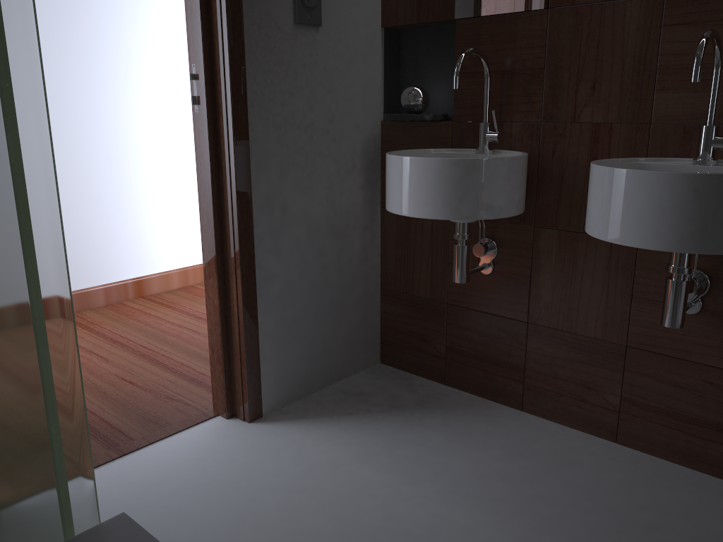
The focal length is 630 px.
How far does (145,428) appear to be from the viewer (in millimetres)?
2013

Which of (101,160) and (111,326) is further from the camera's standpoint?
(101,160)

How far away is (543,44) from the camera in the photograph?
1.83m

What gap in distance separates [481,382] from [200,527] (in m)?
1.08

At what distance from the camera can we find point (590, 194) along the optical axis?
149 centimetres

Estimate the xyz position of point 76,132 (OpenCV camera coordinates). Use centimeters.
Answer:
(-138, -67, 304)

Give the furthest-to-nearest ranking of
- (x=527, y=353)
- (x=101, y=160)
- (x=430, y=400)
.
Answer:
(x=101, y=160) > (x=430, y=400) > (x=527, y=353)

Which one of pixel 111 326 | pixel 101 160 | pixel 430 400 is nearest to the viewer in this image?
pixel 430 400

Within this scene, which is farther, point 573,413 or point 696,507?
point 573,413

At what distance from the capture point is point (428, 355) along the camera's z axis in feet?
7.71

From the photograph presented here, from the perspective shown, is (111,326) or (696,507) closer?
(696,507)

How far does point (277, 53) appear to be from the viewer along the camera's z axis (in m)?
1.89

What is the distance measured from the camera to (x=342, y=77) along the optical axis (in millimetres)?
2105

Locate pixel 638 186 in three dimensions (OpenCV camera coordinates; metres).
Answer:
(0.59, -0.18, 1.33)

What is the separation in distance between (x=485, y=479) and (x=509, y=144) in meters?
1.01

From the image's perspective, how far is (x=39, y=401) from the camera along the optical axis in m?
0.78

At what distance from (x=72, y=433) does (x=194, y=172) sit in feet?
9.54

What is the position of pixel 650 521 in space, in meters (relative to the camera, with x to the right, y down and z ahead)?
(0.72, 0.62, 1.55)

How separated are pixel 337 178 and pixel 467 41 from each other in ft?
2.01

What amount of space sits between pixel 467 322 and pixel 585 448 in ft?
1.84

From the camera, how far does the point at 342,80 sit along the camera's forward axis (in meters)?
2.11

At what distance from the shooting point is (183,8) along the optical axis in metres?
3.34

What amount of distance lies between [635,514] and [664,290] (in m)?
0.57
